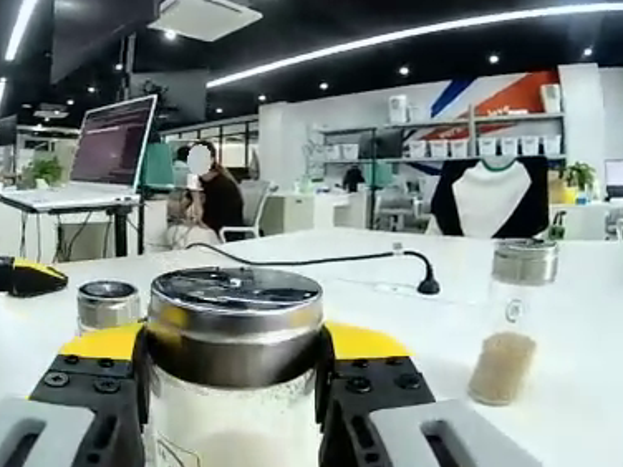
(1) Please compute the straight-line distance between the surface at [312, 133] and the surface at [255, 129]. Roughly is fine.
Solution: Roughly 1.0 m in a straight line.
(2) The surface at [405, 166] — depth? Roughly is fine.
Solution: About 5.1 m.
(3) What's the distance from my viewpoint to the surface at [255, 129]? Roughly is fine.
Solution: The camera is 5.8 m from the surface at [255, 129].
(4) What is the direct line distance between the surface at [58, 371] and the surface at [401, 317]? Roughly is fine.
Solution: Estimated: 0.4 m.
(5) What's the z-distance of the surface at [25, 128] from the camera? Roughly is fine.
Solution: Maybe 4.6 m.
